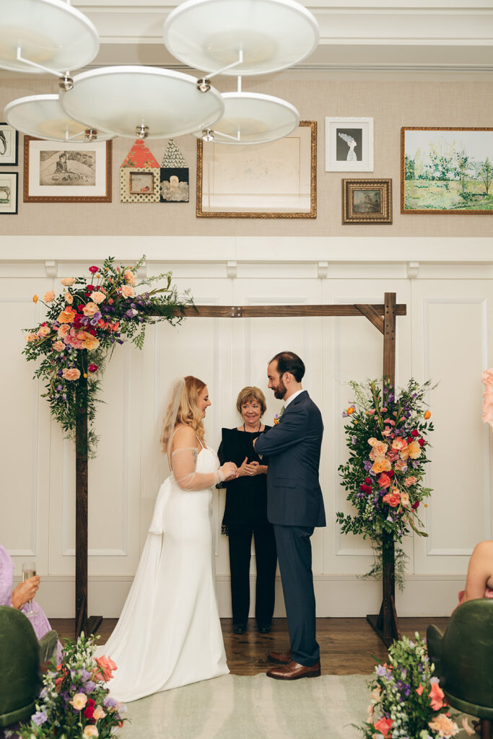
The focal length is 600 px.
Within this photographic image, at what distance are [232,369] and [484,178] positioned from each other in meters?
2.44

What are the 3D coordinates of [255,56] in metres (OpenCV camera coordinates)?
(0.03, -1.00, 1.93)

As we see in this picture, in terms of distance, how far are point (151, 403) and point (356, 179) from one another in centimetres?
234

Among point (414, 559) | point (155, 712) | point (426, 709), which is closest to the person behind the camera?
point (426, 709)

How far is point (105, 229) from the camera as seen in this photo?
461cm

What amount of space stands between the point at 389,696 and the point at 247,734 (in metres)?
0.97

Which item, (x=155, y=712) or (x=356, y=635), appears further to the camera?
(x=356, y=635)

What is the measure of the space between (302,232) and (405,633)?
9.80 ft

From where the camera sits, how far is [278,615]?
4504 millimetres

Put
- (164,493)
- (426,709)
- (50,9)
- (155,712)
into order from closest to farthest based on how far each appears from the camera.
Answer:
1. (50,9)
2. (426,709)
3. (155,712)
4. (164,493)

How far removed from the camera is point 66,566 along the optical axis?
4543 mm

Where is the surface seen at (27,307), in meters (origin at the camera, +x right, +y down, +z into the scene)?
(-1.69, -0.48, 4.64)

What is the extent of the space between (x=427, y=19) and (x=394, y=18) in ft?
0.77

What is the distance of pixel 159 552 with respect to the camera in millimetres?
3596

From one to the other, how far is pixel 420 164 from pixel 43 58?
3.43 meters

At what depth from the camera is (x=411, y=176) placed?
4.64 m

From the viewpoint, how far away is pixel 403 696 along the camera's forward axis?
224cm

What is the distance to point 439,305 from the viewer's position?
15.4 feet

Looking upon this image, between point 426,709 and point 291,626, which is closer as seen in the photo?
point 426,709

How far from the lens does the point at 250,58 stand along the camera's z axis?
1.93m

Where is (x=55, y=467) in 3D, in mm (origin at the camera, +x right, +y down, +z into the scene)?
(-1459, 746, 4594)

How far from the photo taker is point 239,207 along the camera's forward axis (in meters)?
4.61

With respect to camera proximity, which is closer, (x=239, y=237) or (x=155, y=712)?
(x=155, y=712)
